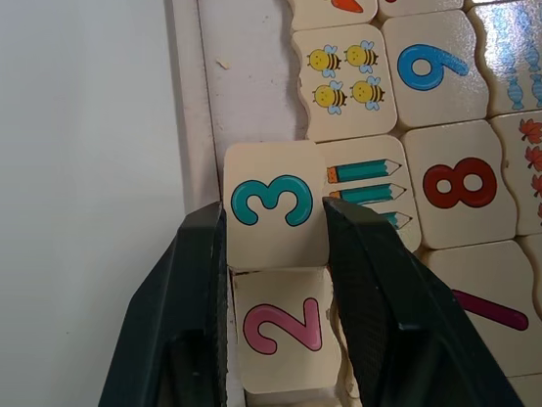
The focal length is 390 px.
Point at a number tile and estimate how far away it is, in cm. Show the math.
Pixel: (466, 205)
Endpoints: (448, 125), (473, 244)
Size in pixels = sqrt((473 - 448)**2 + (244 - 125)**2) = 122 px
Actual size ~ 3.5 cm
Distance = focal length * actual size / size in pixels = 390 * 3.5 / 122 = 11.2 cm
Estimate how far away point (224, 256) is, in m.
0.089
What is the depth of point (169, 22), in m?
0.129
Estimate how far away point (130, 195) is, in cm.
12.1
